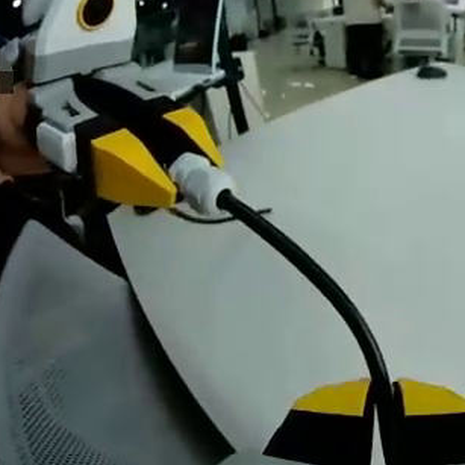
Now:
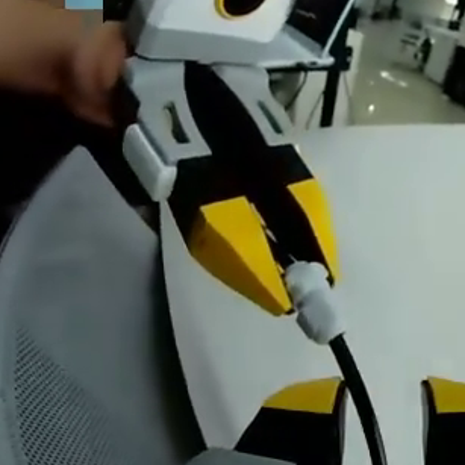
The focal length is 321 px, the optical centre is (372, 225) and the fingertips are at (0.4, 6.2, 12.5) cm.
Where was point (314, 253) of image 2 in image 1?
[192, 150]
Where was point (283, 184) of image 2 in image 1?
[160, 116]
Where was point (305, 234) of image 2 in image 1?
[183, 141]
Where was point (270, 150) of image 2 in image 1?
[146, 102]
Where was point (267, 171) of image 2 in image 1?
[146, 114]
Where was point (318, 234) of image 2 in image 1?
[195, 138]
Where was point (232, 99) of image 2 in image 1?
[112, 86]
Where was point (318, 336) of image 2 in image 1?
[202, 203]
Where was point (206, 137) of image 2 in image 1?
[93, 108]
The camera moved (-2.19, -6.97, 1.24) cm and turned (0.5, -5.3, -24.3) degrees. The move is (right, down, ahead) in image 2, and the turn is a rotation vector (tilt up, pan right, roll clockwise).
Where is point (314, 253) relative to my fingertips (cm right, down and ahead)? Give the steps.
Same point in image 1: (192, 150)
Lens distortion: too large to triangulate
Depth ≈ 13.5 cm
Right of the camera = (x - centre x) × depth / focal length = (314 - 372) × 13.5 / 321 = -2.4 cm
Down from the camera = (y - centre y) × depth / focal length = (253 - 225) × 13.5 / 321 = 1.2 cm
From the fingertips = (right, down, depth) - fingertips = (-2.4, 1.2, 13.5) - (0.4, 6.2, 12.5) = (-2.8, -5.0, 1.0) cm
Would closing now pinch that exact spot? no
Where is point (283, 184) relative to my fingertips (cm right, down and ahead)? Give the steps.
Same point in image 1: (160, 116)
Lens distortion: too large to triangulate
Depth ≈ 13.8 cm
Right of the camera = (x - centre x) × depth / focal length = (283 - 372) × 13.8 / 321 = -3.8 cm
Down from the camera = (y - centre y) × depth / focal length = (184 - 225) × 13.8 / 321 = -1.8 cm
From the fingertips = (right, down, depth) - fingertips = (-3.8, -1.8, 13.8) - (0.4, 6.2, 12.5) = (-4.2, -8.0, 1.3) cm
Would closing now pinch that exact spot? no
